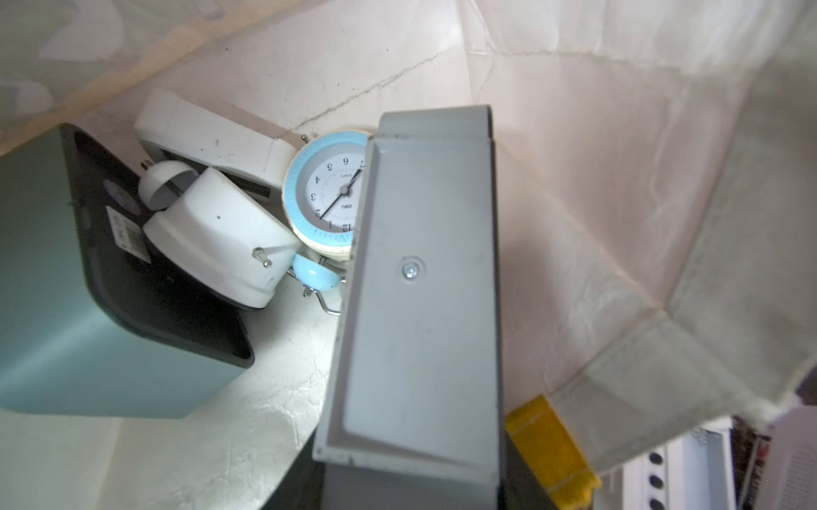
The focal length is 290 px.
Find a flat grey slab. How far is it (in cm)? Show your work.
Location: (424, 287)
Opposite edges: (405, 472), (455, 108)
Size in the image = sqrt((455 - 405)^2 + (472 - 108)^2) = 367 px
Physical size: about 9.9 cm
Depth = focal length * physical size / size in the image = 290 * 9.9 / 367 = 7.8 cm
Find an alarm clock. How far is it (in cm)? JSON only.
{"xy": [329, 194], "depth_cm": 19.1}
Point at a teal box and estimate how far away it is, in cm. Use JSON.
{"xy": [66, 287], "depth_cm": 10.1}
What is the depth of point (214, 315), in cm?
16.9
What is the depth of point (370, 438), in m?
0.065
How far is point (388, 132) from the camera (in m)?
0.099
